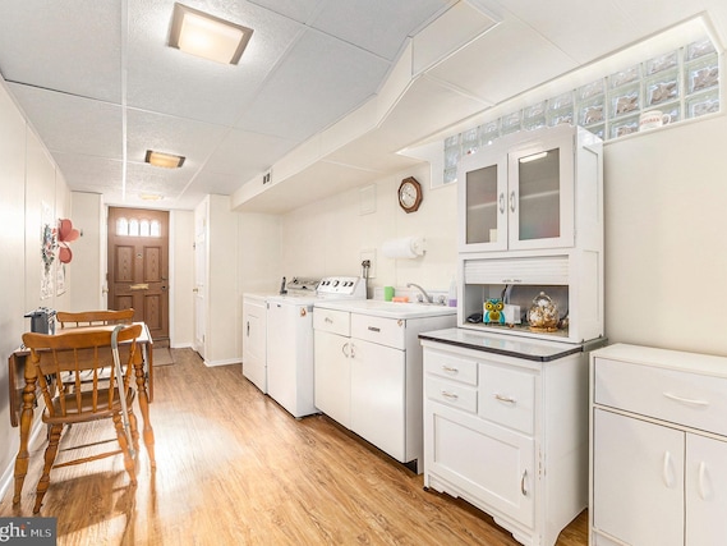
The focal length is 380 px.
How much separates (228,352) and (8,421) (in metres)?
2.97

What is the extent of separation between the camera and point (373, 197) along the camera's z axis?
3684 mm

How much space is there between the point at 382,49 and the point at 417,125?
57cm

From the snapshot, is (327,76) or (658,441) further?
(327,76)

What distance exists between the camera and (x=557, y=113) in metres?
2.19

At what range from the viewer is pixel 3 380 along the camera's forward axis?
2244mm

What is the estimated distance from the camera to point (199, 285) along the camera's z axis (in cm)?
593

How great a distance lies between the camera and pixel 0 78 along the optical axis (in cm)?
219

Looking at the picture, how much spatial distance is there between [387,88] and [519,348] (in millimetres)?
1604

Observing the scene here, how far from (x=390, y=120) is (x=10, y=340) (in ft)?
8.82

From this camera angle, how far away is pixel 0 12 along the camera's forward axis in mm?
1696

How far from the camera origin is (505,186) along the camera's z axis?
81.6 inches

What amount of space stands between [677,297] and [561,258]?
533mm

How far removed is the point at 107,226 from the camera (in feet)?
19.8

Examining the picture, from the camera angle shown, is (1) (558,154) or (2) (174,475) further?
(2) (174,475)

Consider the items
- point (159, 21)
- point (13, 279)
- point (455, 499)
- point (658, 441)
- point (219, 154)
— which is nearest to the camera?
point (658, 441)

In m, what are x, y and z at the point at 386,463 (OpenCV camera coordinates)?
(0.15, 1.25, 2.46)

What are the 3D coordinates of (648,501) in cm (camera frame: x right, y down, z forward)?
(115, 92, 147)

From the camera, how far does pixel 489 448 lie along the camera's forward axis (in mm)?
1788

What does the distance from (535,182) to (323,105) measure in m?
1.47

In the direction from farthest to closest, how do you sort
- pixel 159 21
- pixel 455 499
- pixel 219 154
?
pixel 219 154, pixel 455 499, pixel 159 21

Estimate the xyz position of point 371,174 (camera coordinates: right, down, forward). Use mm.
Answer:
(75, -910, 3474)
